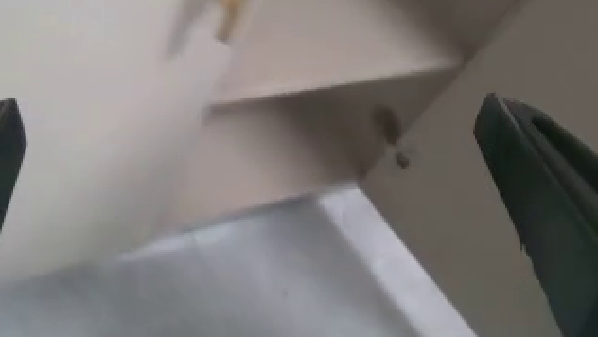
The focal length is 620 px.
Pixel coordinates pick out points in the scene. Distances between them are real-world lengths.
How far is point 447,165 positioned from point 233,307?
37.3cm

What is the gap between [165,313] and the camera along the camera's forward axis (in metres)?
0.882

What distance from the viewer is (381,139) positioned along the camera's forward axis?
0.950 metres

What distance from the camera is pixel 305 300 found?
1.001m

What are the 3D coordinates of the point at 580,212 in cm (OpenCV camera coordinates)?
(4.4, 0.7, 10.4)

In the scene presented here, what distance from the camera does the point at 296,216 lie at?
1.054 metres

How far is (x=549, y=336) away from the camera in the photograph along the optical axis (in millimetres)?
831

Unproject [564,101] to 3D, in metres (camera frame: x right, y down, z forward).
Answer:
(0.286, -0.075, 0.715)

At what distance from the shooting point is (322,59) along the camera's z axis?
27.55 inches

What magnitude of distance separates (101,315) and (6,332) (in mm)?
127

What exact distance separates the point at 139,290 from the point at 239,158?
24.1 cm

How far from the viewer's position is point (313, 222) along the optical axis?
1.066 meters

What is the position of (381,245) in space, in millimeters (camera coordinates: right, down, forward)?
(139, 133, 1117)

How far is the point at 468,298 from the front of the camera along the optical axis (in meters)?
0.914

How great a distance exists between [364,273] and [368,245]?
5.4 cm

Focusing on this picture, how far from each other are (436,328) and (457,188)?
0.340 metres

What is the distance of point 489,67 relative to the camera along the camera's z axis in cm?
77.1
